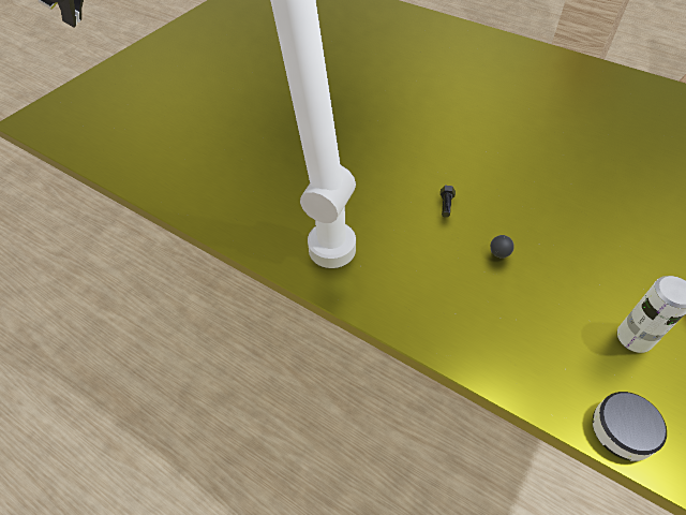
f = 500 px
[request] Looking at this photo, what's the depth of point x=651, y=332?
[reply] The camera is 27.3 in from point x=651, y=332.
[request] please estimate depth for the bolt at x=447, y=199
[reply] 36.4 in.
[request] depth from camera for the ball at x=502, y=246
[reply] 32.8 in, roughly.
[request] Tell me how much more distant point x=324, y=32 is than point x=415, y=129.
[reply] Around 10.1 in deeper.
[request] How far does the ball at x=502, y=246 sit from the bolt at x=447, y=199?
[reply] I get 5.8 in.
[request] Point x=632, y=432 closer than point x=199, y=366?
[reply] Yes
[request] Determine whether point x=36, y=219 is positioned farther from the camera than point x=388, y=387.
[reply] Yes
